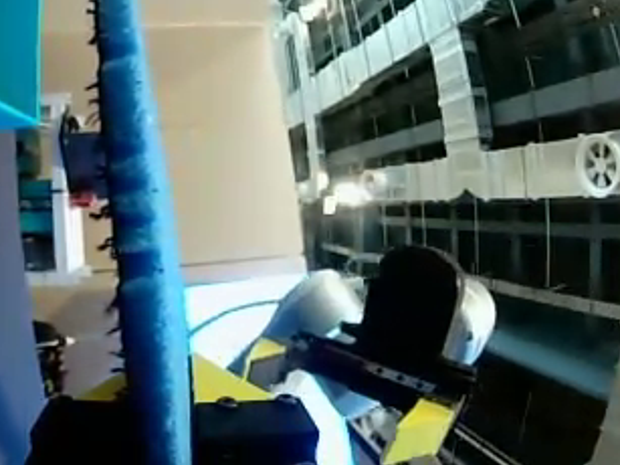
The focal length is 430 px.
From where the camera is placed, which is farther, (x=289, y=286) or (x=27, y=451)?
(x=289, y=286)

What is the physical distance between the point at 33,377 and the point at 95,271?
1337mm

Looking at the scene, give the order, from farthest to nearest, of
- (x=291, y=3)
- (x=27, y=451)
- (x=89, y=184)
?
(x=291, y=3), (x=89, y=184), (x=27, y=451)

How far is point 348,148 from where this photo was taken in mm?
7631

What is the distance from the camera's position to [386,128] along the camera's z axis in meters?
6.904

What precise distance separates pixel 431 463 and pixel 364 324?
277.22 inches

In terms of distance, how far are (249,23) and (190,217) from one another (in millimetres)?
1372

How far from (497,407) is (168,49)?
580.5 centimetres

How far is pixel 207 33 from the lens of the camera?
2.451 meters

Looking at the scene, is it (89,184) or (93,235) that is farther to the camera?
(93,235)

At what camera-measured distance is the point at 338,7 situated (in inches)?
270.36

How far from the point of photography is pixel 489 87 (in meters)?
5.089

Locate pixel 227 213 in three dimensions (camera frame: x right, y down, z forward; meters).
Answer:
(-0.459, -0.106, 2.344)

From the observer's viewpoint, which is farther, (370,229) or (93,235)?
(370,229)

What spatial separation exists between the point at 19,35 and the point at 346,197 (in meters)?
7.331

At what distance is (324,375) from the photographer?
293 millimetres

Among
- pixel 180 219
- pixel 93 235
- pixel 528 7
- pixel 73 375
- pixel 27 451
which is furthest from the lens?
pixel 528 7

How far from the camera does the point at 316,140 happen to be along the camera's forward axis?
7.908 meters

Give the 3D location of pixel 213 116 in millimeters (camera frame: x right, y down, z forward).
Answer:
(-552, -679, 2386)

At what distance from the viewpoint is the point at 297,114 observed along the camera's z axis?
795.5 centimetres

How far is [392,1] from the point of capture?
5.904m

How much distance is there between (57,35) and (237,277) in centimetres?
183.1

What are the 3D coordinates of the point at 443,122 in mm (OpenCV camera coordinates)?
(1876, -1405, 5503)
